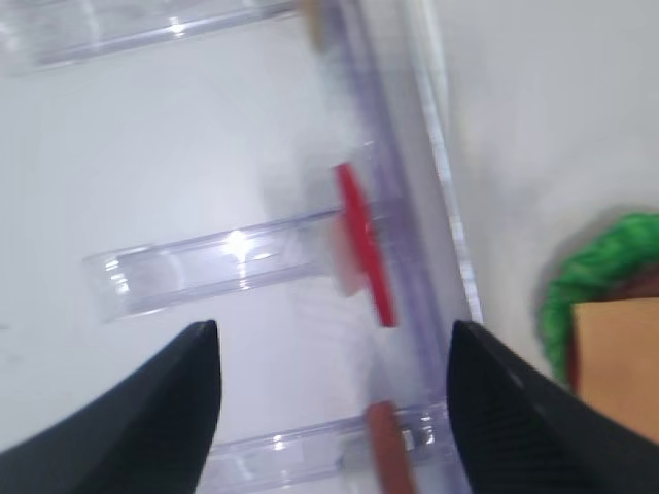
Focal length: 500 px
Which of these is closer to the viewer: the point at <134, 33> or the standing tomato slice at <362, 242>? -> standing tomato slice at <362, 242>
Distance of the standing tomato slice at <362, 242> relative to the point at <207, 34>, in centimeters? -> 13.9
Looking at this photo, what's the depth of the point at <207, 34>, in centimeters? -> 26.6
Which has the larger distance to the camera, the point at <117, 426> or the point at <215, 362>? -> point at <215, 362>
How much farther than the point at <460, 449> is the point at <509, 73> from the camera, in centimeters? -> 16.0
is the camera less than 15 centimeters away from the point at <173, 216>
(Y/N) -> N.
